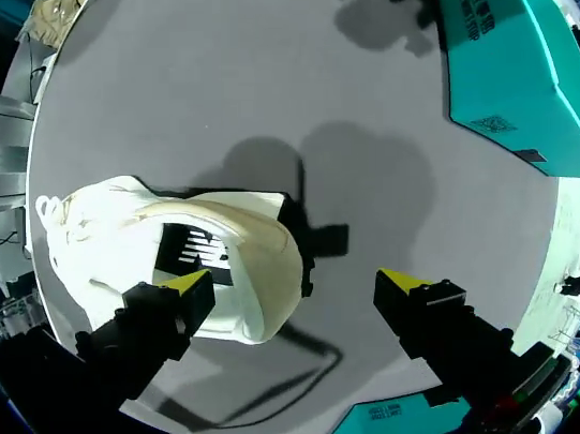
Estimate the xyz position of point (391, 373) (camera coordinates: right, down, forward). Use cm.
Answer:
(13.5, 22.0, 23.4)

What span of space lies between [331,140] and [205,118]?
11.7 centimetres

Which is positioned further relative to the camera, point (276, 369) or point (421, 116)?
point (276, 369)

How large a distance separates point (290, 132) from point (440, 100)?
0.168 metres

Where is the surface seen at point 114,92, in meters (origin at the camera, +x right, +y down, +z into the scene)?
(-0.207, -0.136, 0.175)

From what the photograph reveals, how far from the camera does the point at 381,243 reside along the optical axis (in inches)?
7.98

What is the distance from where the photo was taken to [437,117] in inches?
7.20

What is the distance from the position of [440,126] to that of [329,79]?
0.125m

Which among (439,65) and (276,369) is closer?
(439,65)

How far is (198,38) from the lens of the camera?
0.168 meters

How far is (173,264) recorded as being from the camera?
6.74 inches

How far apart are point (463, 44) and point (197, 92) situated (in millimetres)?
286

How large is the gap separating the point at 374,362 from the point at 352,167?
0.778ft

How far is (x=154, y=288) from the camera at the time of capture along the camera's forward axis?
7.6cm

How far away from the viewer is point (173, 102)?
180 mm

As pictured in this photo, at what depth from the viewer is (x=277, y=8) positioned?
162 millimetres

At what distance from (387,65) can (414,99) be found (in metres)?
0.043

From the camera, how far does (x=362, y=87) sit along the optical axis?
7.05 inches

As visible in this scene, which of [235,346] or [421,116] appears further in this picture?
[235,346]

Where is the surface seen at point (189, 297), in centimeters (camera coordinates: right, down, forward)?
(-4.1, 3.4, 8.2)

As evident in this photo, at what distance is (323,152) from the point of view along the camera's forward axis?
7.45 inches
